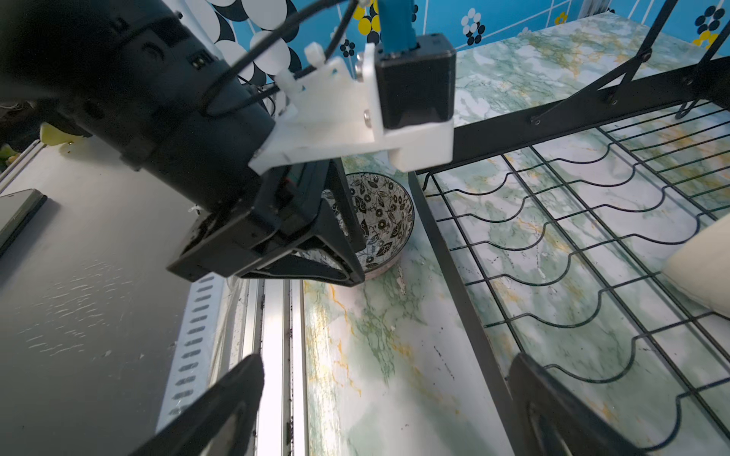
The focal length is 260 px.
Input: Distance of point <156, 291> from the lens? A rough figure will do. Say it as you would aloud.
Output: Twenty-nine centimetres.
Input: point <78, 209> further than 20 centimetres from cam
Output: Yes.
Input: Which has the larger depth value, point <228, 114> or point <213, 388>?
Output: Point <228, 114>.
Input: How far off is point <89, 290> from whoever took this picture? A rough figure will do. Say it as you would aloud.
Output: Thirty centimetres.
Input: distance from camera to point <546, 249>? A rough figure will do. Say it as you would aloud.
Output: Twenty-six centimetres.
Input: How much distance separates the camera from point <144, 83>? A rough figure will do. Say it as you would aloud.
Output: Nine centimetres.
